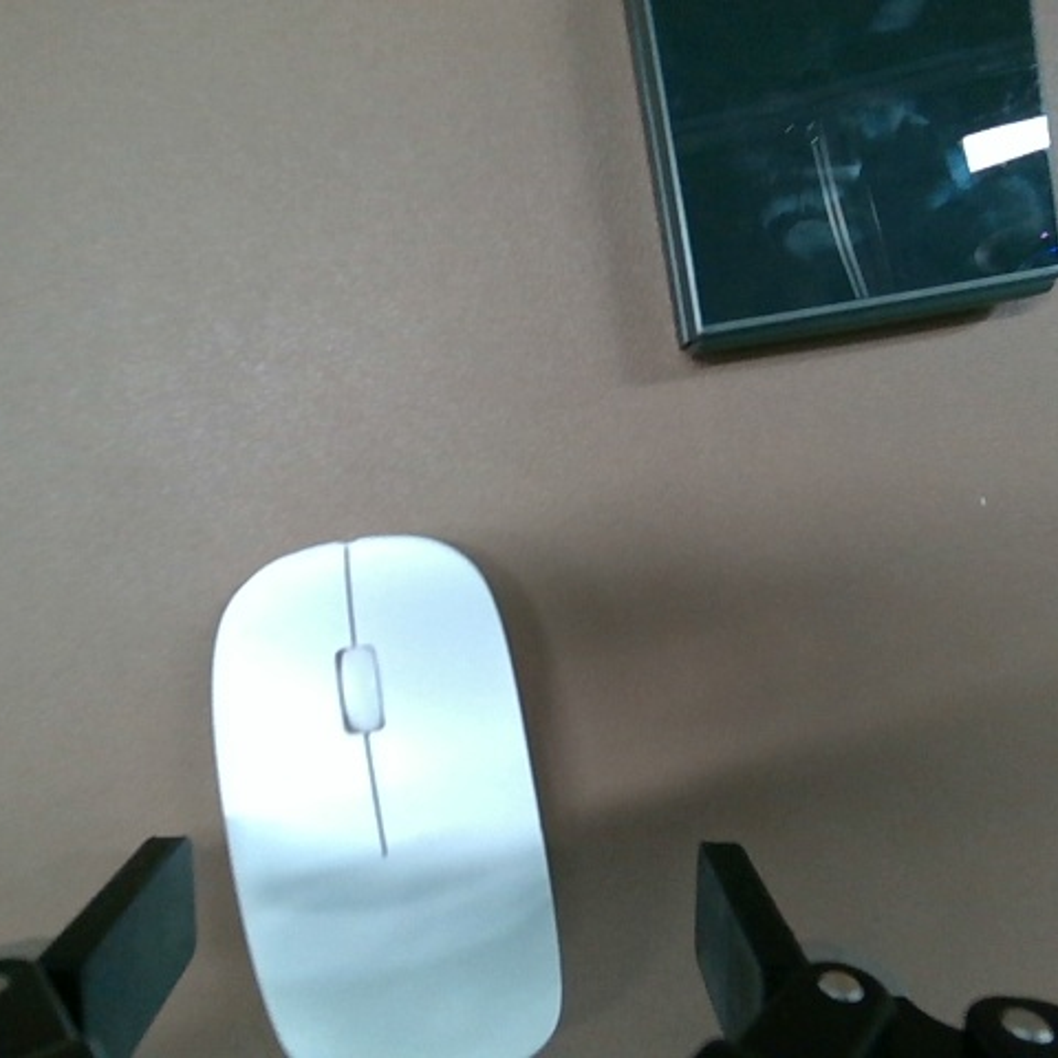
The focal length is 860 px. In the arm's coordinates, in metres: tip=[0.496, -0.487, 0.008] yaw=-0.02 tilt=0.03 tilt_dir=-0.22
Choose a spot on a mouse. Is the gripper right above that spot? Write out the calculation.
Mouse: at (384, 825)
Spot straight below the gripper: (447, 861)
Offset right in the image ≈ -0.010 m
Offset up in the image ≈ 0.010 m
Image right, in the arm's axes = (cos(yaw), sin(yaw)) = (cos(-0.02), sin(-0.02)) = (1.000, -0.020)
Image up, in the arm's axes = (-sin(yaw), cos(yaw)) = (0.020, 1.000)
Move = offset right × image right + offset up × image up = -0.010 × (1.000, -0.020) + 0.010 × (0.020, 1.000) = (-0.010, 0.010) m
Goal = tip + move = (0.496, -0.487) + (-0.010, 0.010) = (0.486, -0.477) m
Length of the move = √((-0.010)² + 0.010²) = 0.014 m
Lined up (within 0.02 m)? 0.014 < 0.02, so yes
